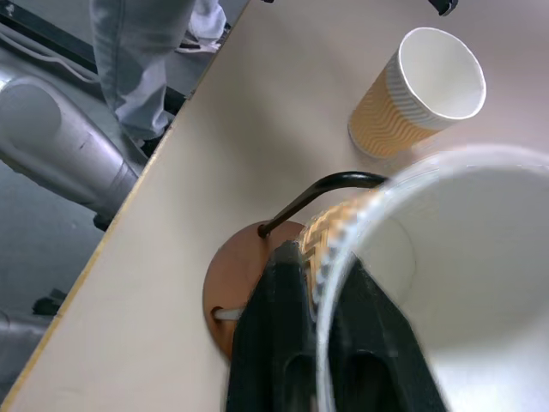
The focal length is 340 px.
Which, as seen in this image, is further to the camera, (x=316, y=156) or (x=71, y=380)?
(x=316, y=156)

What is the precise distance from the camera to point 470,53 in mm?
243

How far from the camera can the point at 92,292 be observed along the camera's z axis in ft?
0.708

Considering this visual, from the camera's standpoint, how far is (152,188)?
0.242 metres

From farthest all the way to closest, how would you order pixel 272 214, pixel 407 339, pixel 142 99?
pixel 142 99 → pixel 272 214 → pixel 407 339

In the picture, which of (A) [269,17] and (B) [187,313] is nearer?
(B) [187,313]

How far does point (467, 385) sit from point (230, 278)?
15.7 cm

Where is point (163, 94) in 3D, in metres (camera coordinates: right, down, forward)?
(-0.277, -0.294, 0.880)

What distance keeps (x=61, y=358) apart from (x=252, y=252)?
5.31 inches

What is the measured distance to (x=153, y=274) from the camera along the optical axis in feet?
0.753

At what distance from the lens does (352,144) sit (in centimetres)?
31.0

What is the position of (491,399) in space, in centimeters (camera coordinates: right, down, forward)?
(6.9, 6.0, 10.4)

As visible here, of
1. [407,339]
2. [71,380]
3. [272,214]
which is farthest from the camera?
[272,214]

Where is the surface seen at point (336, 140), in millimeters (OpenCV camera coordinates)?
(61, -60, 305)

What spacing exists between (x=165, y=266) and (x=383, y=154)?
8.14 inches

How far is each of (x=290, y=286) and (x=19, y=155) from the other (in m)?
0.361

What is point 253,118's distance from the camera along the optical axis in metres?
0.284

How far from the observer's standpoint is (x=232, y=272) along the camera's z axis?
23.7cm

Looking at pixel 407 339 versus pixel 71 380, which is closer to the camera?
pixel 407 339

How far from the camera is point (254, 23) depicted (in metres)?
0.309

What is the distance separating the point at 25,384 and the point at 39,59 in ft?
3.379

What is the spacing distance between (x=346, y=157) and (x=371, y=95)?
0.060 m

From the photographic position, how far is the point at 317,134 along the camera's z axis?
0.300 m
